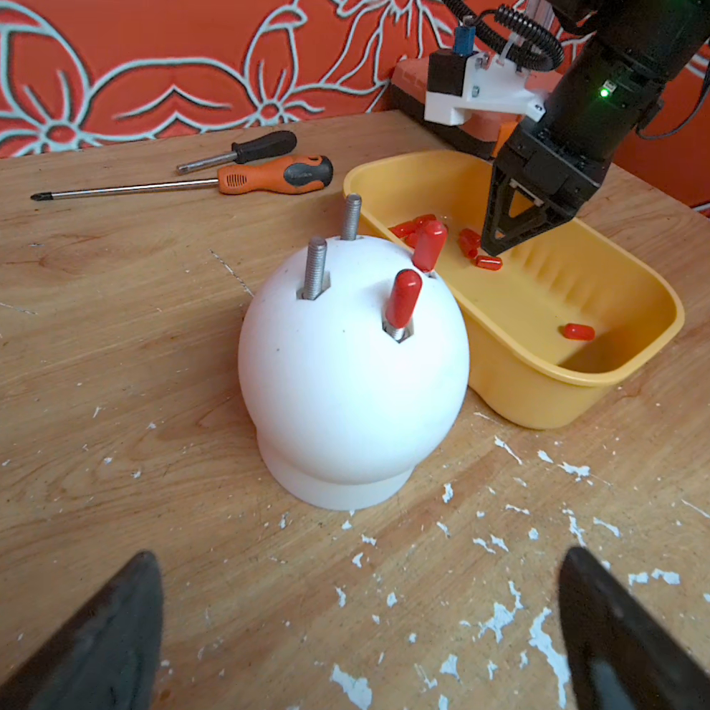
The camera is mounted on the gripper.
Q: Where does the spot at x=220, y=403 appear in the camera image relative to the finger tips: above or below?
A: above
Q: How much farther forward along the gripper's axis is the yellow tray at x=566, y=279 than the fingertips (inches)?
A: approx. 12.3 in
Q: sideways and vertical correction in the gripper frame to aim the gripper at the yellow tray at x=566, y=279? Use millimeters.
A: right 179 mm / down 84 mm
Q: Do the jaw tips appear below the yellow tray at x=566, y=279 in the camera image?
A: yes
